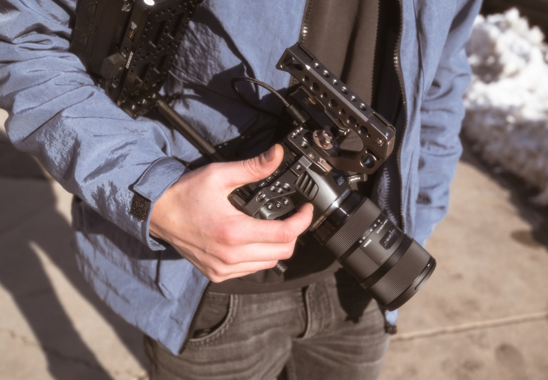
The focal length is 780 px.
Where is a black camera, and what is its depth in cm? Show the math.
Position in the image: (332, 182)
Opposite edges: (284, 52), (394, 307)
Size in the image = √((394 - 284)² + (307 - 52)²) = 278 px
Actual size ≈ 25.5 cm
Distance from the camera = focal length × actual size / size in the image = 780 × 25.5 / 278 = 71.5 cm
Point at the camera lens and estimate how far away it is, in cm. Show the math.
Position in the image: (375, 250)
Opposite edges: (333, 210), (416, 291)
Size in the image = √((416 - 333)² + (291 - 210)²) = 116 px
Actual size ≈ 11.3 cm
Distance from the camera = focal length × actual size / size in the image = 780 × 11.3 / 116 = 76.0 cm
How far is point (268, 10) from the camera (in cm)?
71.5
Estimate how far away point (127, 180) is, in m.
0.691
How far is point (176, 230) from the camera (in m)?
0.672
